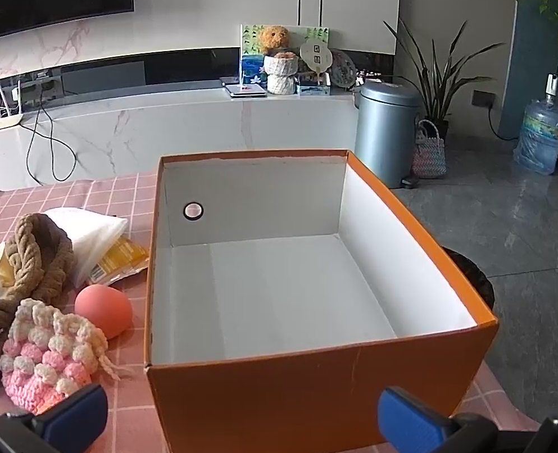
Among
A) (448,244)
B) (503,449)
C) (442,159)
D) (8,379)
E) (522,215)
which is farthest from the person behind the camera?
(442,159)

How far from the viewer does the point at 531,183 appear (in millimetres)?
1901

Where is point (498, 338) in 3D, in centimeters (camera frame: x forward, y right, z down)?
(94.7, 56.9, 26.5)

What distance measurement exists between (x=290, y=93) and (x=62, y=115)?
921mm

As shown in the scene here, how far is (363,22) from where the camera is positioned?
69.07 inches

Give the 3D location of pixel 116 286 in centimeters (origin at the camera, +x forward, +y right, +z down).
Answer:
(41.2, -16.9, 5.9)

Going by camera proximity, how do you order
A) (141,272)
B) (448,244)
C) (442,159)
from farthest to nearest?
1. (442,159)
2. (448,244)
3. (141,272)

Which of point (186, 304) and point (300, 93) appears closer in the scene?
point (186, 304)

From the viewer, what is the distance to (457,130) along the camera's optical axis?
2159mm

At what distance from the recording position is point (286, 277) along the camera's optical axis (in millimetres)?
442

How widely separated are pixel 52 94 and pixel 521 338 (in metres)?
1.913

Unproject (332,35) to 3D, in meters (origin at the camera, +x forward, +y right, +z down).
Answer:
(1.759, 0.250, -0.870)

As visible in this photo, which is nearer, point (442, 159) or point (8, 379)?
point (8, 379)

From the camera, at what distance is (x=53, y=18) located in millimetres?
1344

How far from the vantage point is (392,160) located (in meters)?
1.603

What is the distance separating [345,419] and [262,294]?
0.190 metres

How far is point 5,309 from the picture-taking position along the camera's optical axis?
30.3 centimetres

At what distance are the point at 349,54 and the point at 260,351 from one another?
5.790ft

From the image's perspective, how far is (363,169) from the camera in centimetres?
42.6

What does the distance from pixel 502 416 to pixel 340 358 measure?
0.652ft

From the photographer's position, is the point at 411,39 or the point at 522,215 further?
the point at 411,39

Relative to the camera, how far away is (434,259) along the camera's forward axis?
0.996ft

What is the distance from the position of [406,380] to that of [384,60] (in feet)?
6.263
